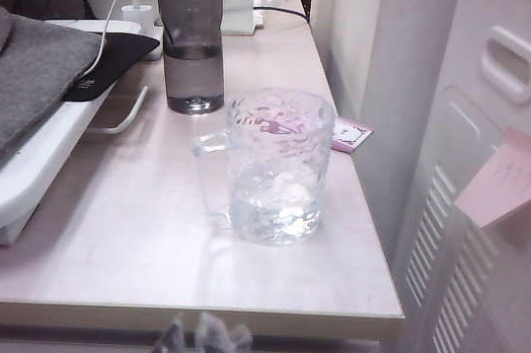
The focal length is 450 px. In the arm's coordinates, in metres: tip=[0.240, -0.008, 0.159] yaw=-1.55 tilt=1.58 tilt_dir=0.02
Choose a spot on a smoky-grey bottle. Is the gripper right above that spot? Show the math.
Smoky-grey bottle: at (192, 17)
Where the gripper would land: below the picture
Offset right in the picture ≈ -0.038 m
Offset up in the picture ≈ 0.424 m
Picture right, in the arm's axes = (cos(yaw), sin(yaw)) = (cos(-1.55), sin(-1.55)) = (0.021, -1.000)
Picture up, in the arm's axes = (-sin(yaw), cos(yaw)) = (1.000, 0.021)
Move = offset right * picture right + offset up * picture up = -0.038 * (0.021, -1.000) + 0.424 * (1.000, 0.021) = (0.423, 0.047) m
New position = tip + move = (0.240, -0.008) + (0.423, 0.047) = (0.663, 0.039) m
Length of the move = sqrt(0.423^2 + 0.047^2) = 0.426 m
Lined up (within 0.02 m)? 0.426 >= 0.02, so no
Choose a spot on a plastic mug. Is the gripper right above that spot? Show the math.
Plastic mug: at (280, 165)
Where the gripper would land: below the picture
Offset right in the picture ≈ 0.034 m
Offset up in the picture ≈ 0.195 m
Picture right, in the arm's axes = (cos(yaw), sin(yaw)) = (cos(-1.55), sin(-1.55)) = (0.021, -1.000)
Picture up, in the arm's axes = (-sin(yaw), cos(yaw)) = (1.000, 0.021)
Move = offset right * picture right + offset up * picture up = 0.034 * (0.021, -1.000) + 0.195 * (1.000, 0.021) = (0.196, -0.030) m
New position = tip + move = (0.240, -0.008) + (0.196, -0.030) = (0.436, -0.038) m
Length of the move = sqrt(0.196^2 + (-0.030)^2) = 0.198 m
Lined up (within 0.02 m)? 0.198 >= 0.02, so no
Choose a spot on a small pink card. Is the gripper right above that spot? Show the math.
Small pink card: at (350, 135)
Where the gripper would land: below the picture
Offset right in the picture ≈ 0.121 m
Offset up in the picture ≈ 0.364 m
Picture right, in the arm's axes = (cos(yaw), sin(yaw)) = (cos(-1.55), sin(-1.55)) = (0.021, -1.000)
Picture up, in the arm's axes = (-sin(yaw), cos(yaw)) = (1.000, 0.021)
Move = offset right * picture right + offset up * picture up = 0.121 * (0.021, -1.000) + 0.364 * (1.000, 0.021) = (0.367, -0.113) m
New position = tip + move = (0.240, -0.008) + (0.367, -0.113) = (0.607, -0.121) m
Length of the move = sqrt(0.367^2 + (-0.113)^2) = 0.384 m
Lined up (within 0.02 m)? 0.384 >= 0.02, so no
